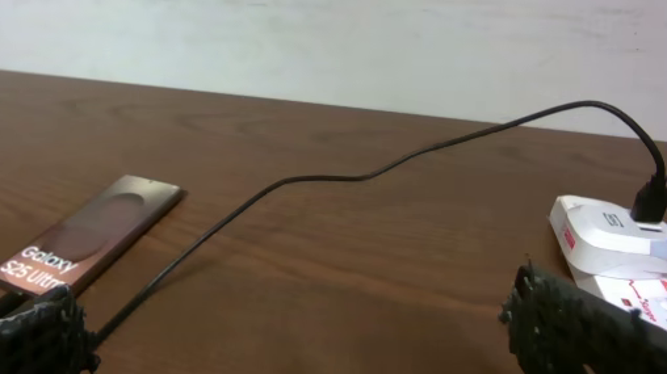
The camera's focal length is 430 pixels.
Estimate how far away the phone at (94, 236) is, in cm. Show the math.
Actual size ≈ 15.5 cm
Opposite edges: (21, 293), (165, 183)
Size in pixels = sqrt((165 - 21)^2 + (293 - 183)^2) = 181 px
Depth = focal length * actual size / size in pixels = 430 * 15.5 / 181 = 36.8 cm
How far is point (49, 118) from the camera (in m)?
0.596
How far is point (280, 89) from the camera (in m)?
0.634
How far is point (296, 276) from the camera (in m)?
0.333
